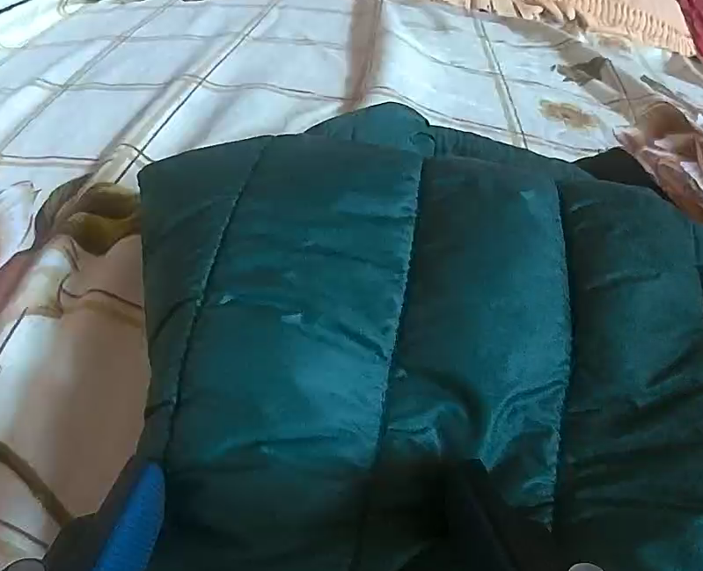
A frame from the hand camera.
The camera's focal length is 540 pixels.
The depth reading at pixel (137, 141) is eleven inches.
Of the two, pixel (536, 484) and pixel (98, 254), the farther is pixel (98, 254).
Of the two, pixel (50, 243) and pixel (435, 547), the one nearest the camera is pixel (435, 547).
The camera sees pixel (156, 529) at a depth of four inches.
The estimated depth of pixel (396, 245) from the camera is five inches.
